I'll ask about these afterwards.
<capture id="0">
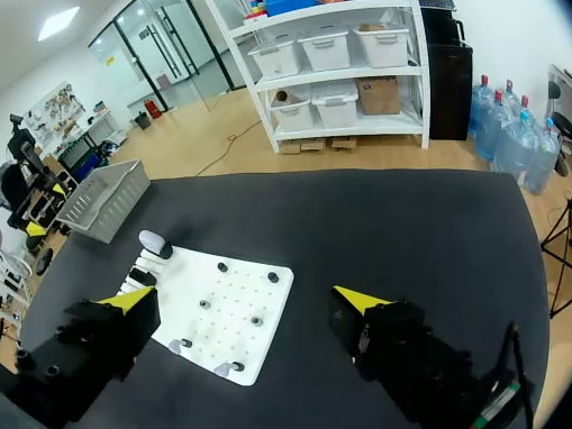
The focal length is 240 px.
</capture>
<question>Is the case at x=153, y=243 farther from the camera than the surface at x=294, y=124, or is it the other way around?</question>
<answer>the surface at x=294, y=124</answer>
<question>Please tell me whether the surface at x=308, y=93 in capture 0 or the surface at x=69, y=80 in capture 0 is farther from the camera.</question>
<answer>the surface at x=69, y=80 in capture 0</answer>
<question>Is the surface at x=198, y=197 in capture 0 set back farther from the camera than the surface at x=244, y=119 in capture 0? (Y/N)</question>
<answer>N</answer>
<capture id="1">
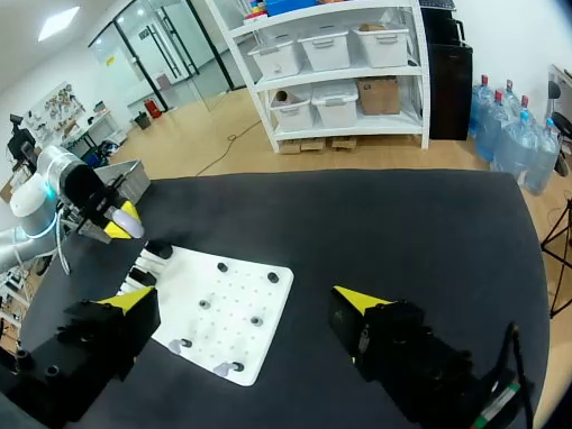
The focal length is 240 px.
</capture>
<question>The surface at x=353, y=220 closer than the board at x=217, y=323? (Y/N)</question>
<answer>N</answer>
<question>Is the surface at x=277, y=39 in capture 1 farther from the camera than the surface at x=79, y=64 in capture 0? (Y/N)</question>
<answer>N</answer>
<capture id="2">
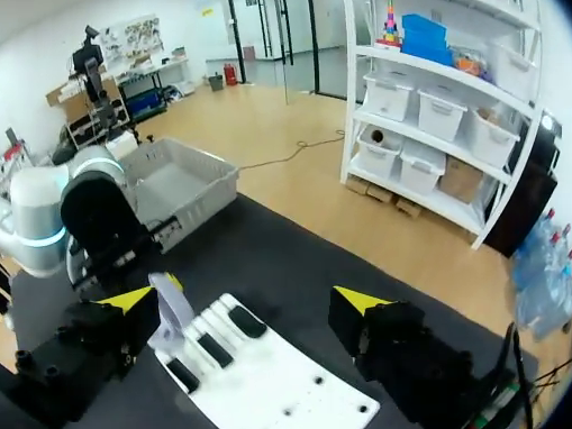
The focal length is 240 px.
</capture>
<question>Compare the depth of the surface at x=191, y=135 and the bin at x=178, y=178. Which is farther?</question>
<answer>the surface at x=191, y=135</answer>
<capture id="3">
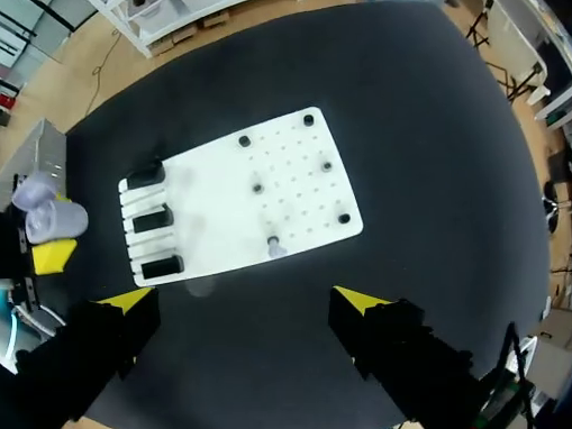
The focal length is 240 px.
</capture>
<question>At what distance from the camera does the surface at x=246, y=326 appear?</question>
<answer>about 0.26 metres</answer>
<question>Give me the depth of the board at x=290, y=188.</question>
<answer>about 0.26 metres</answer>
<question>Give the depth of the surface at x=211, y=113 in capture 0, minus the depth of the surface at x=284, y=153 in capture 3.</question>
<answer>2.61 metres</answer>
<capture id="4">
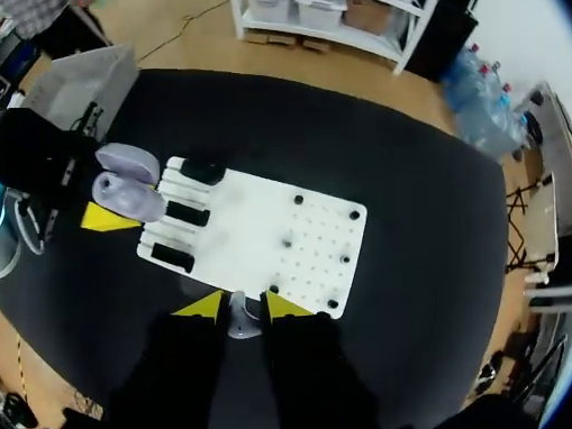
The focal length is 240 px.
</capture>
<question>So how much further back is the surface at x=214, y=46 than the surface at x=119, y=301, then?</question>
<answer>about 1.02 metres</answer>
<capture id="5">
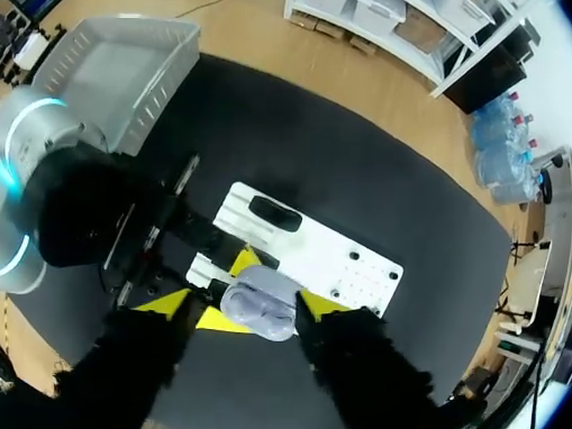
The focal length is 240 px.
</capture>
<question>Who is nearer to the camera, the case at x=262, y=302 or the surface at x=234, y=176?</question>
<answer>the case at x=262, y=302</answer>
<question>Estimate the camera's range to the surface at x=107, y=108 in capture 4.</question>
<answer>about 0.30 metres</answer>
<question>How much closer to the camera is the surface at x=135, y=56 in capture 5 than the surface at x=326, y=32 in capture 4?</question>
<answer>0.87 metres</answer>
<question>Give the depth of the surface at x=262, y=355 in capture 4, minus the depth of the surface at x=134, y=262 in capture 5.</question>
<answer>0.14 metres</answer>
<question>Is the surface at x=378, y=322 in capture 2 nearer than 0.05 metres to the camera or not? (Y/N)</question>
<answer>N</answer>
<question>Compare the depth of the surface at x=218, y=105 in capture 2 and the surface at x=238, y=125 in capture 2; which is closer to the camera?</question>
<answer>the surface at x=238, y=125 in capture 2</answer>
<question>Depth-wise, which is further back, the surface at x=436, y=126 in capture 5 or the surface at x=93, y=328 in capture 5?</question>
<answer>the surface at x=436, y=126 in capture 5</answer>
